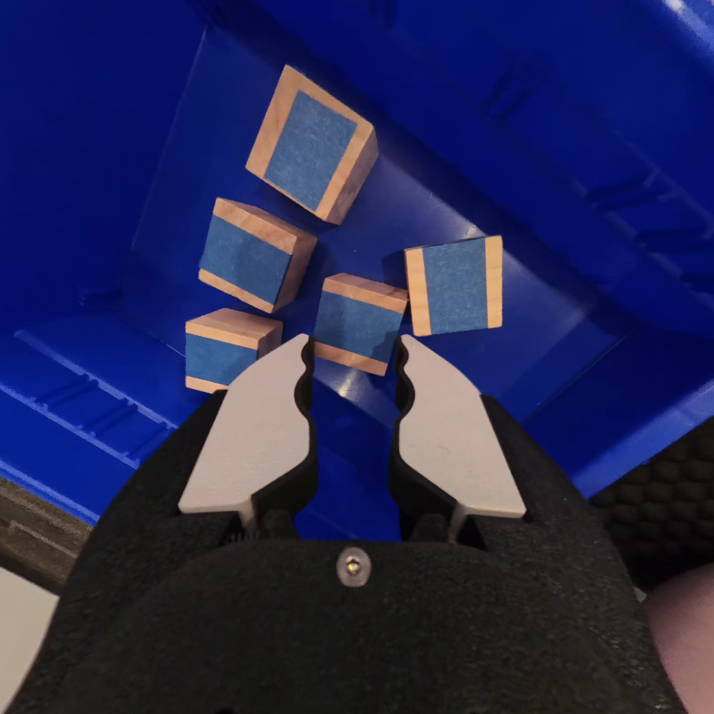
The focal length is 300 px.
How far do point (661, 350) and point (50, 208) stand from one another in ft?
0.95

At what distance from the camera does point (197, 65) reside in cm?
14.6

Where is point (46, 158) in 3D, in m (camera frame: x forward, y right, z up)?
(0.120, -0.125, 0.080)

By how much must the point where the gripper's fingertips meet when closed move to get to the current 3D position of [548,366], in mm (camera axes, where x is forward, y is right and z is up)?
(32, 113, -14)

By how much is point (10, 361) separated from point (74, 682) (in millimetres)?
171

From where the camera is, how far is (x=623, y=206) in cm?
9.7

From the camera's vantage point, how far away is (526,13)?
6.6 cm

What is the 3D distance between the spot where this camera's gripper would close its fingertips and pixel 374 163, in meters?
0.09

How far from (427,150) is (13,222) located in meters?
0.18

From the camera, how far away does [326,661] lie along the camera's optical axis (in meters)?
0.04

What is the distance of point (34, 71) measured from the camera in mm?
102

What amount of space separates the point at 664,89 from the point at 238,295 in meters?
0.15

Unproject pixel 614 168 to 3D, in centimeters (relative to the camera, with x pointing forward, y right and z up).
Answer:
(8.6, 7.4, 5.4)

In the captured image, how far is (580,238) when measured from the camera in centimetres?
12.9

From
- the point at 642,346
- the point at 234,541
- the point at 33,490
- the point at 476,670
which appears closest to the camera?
the point at 476,670

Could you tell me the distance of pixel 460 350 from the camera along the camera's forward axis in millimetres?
180

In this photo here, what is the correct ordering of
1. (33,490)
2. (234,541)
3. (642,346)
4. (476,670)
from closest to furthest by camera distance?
(476,670) < (234,541) < (33,490) < (642,346)

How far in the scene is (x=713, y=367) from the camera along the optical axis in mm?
125

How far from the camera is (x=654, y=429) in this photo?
0.13 meters

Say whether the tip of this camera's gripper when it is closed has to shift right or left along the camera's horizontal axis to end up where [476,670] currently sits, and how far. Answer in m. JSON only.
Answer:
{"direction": "right", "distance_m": 0.017}

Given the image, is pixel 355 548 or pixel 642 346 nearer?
pixel 355 548

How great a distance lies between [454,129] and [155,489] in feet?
0.51

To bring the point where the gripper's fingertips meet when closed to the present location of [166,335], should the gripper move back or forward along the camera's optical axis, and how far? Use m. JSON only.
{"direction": "forward", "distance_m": 0.055}

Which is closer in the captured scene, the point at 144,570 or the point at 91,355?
the point at 144,570

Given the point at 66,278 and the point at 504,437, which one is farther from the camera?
the point at 66,278

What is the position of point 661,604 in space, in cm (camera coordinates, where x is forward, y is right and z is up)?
(18.2, 18.5, -15.1)

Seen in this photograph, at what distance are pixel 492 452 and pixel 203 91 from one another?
205 mm
